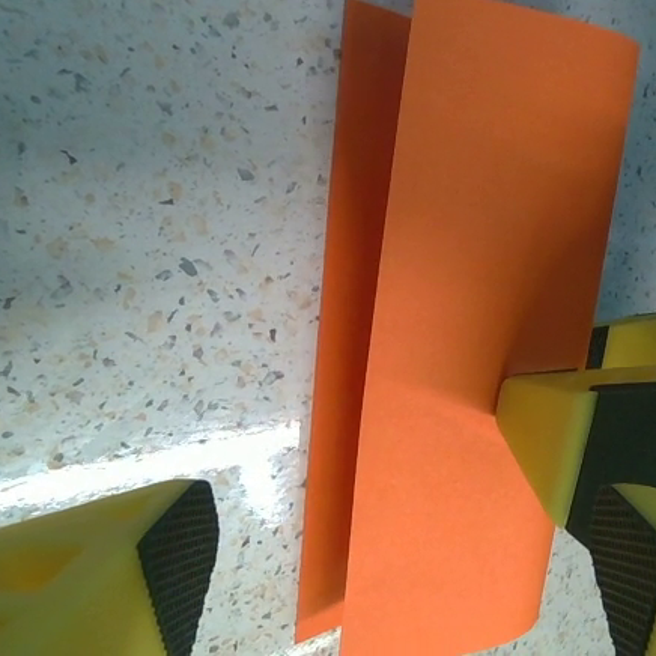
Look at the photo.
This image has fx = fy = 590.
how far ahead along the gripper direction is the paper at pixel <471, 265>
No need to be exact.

8 cm

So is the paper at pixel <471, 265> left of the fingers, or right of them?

Right

